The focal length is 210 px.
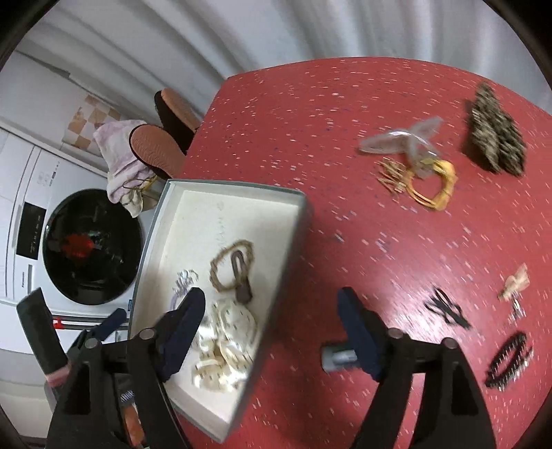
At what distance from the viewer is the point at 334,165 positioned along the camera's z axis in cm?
20.4

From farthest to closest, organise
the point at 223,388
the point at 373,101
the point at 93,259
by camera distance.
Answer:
1. the point at 93,259
2. the point at 373,101
3. the point at 223,388

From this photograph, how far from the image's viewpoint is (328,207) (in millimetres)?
196

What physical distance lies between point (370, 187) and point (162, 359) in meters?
0.202

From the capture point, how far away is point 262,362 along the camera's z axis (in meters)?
0.181

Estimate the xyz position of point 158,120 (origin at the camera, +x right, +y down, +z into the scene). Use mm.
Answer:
(-413, -425, 624)

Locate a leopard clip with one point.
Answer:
(493, 135)

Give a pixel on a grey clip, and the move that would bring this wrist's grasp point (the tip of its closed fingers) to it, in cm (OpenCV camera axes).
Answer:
(336,357), offset (5.4, 6.4, 2.0)

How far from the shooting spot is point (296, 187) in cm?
21.7

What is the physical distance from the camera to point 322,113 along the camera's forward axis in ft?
0.742

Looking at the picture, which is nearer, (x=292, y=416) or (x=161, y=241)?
(x=292, y=416)

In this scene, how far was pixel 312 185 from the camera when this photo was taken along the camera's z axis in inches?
8.26

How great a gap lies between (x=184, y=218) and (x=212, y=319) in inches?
5.84

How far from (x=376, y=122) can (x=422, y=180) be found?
3.35 inches

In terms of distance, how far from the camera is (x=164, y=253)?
0.924 feet

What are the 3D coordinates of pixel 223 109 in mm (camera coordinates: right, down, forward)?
(-80, -216, 313)

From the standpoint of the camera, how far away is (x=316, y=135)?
0.223 meters

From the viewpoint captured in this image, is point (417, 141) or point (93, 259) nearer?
point (417, 141)

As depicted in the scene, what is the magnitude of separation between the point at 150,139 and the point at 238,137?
0.903 feet
